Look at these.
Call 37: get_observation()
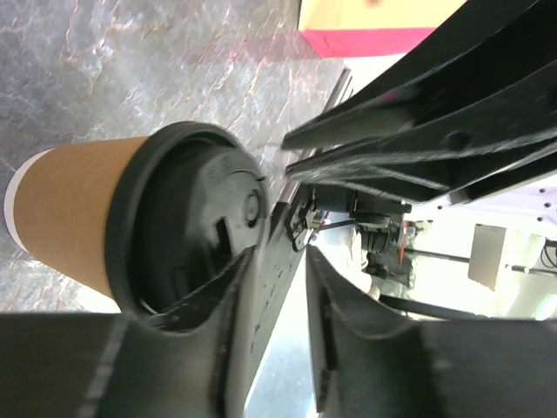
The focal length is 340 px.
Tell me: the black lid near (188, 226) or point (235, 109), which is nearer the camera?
black lid near (188, 226)
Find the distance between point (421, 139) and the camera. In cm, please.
13.8
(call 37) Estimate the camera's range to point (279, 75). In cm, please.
40.0
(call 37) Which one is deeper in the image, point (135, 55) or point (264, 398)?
point (264, 398)
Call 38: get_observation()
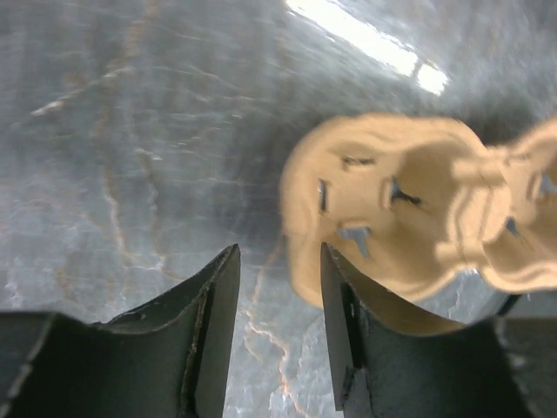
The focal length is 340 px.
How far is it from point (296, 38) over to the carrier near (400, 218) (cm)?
12.0
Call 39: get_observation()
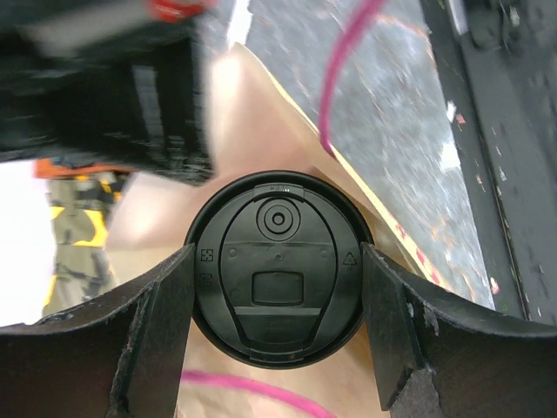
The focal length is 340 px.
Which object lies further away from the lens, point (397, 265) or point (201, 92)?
point (201, 92)
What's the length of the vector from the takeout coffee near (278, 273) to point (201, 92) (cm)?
8.0
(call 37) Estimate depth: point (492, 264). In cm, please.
102.2
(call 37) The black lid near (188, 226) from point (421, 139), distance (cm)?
9.7
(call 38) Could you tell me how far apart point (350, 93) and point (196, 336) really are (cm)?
15.3
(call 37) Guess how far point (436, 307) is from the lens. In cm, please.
420.1
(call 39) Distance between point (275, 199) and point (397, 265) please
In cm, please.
5.6
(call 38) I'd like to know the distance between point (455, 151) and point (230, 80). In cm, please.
11.8
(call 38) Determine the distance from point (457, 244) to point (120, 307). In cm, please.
20.2
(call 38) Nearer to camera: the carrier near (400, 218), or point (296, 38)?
point (296, 38)
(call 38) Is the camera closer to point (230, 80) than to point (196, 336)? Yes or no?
No.
